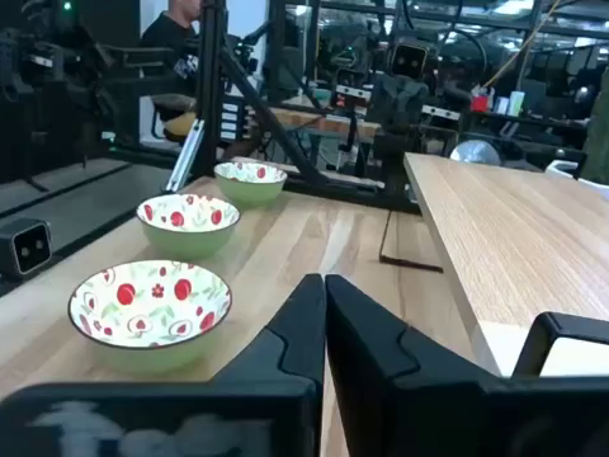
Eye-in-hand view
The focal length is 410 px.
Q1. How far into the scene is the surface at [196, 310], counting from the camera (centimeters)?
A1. 36.2

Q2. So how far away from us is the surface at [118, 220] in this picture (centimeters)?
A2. 56.6

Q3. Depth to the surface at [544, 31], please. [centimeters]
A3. 412.5

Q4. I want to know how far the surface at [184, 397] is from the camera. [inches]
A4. 1.4

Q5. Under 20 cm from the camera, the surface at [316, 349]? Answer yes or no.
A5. Yes

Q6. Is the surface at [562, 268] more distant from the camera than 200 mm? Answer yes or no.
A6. Yes

